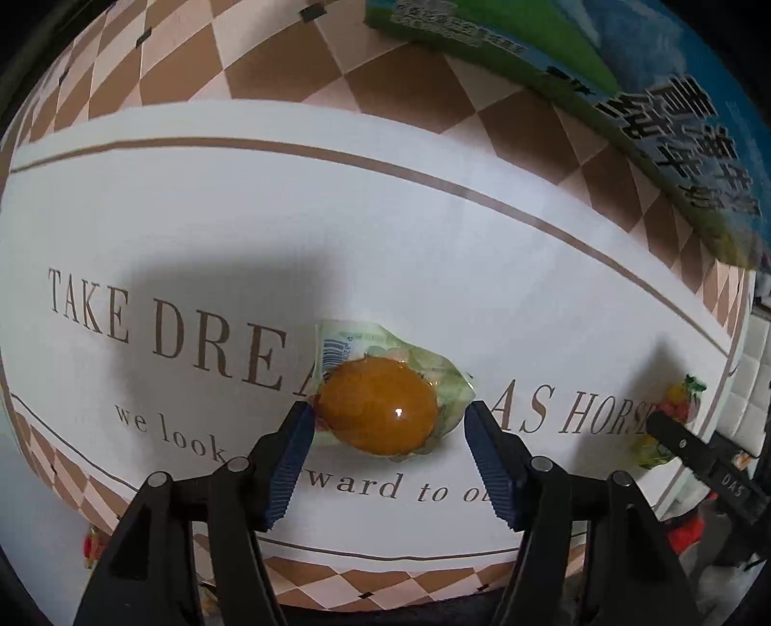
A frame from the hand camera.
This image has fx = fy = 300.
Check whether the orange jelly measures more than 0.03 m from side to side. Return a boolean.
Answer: true
